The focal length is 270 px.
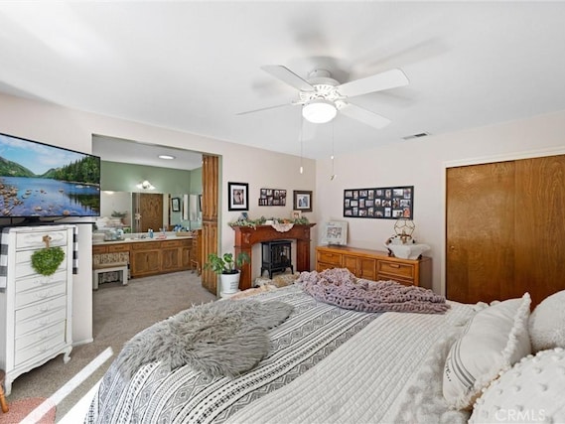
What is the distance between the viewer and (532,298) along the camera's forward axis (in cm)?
273

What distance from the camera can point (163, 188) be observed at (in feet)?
20.9

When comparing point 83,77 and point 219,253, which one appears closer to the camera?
point 83,77

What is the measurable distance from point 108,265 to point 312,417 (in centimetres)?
497

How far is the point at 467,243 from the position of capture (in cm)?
318

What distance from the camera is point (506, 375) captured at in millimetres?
726

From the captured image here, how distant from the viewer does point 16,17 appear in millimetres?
1419

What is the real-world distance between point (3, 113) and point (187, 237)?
3.81 meters

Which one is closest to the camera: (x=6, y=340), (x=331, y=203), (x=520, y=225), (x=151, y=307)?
(x=6, y=340)

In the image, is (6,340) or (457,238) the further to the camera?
(457,238)

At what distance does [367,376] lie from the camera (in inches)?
40.9

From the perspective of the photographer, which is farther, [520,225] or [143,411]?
[520,225]

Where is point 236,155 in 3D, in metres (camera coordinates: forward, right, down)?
(3.99, -0.67, -0.84)

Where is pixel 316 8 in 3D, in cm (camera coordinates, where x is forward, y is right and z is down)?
(129, 17, -99)

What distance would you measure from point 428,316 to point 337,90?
1602 millimetres

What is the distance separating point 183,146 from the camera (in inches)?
137

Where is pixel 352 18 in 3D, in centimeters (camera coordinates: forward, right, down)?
(135, 36, -99)

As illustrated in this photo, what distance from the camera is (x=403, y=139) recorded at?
3.63 m

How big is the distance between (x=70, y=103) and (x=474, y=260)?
4.61 metres

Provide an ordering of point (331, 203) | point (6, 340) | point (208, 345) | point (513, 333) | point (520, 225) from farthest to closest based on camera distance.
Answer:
1. point (331, 203)
2. point (520, 225)
3. point (6, 340)
4. point (208, 345)
5. point (513, 333)

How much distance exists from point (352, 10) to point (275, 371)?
5.57 feet

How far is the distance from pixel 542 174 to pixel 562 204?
34cm

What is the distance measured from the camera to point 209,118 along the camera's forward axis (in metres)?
2.92
